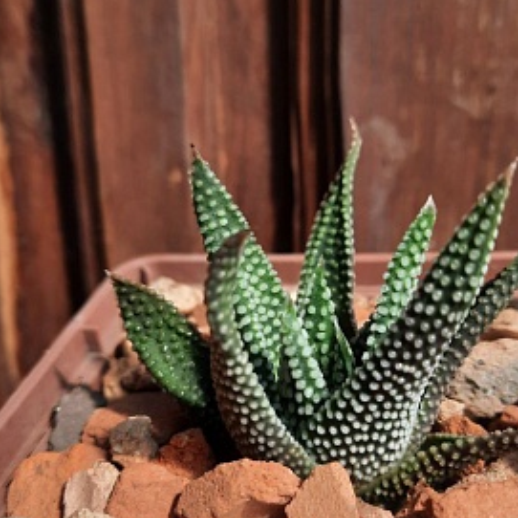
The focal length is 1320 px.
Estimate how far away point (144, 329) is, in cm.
19.6
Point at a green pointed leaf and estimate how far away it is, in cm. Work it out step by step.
Position in the image: (410, 352)
Edges: (345, 463), (509, 169)
Size in pixels = √((509 - 345)² + (463 - 169)²) = 337 px
Physical size ≈ 4.5 cm
Depth = focal length · physical size / size in pixels = 1320 · 4.5 / 337 = 17.6 cm
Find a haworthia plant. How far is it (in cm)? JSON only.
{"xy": [323, 348], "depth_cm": 19.9}
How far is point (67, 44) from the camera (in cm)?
25.0
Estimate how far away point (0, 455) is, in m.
0.203
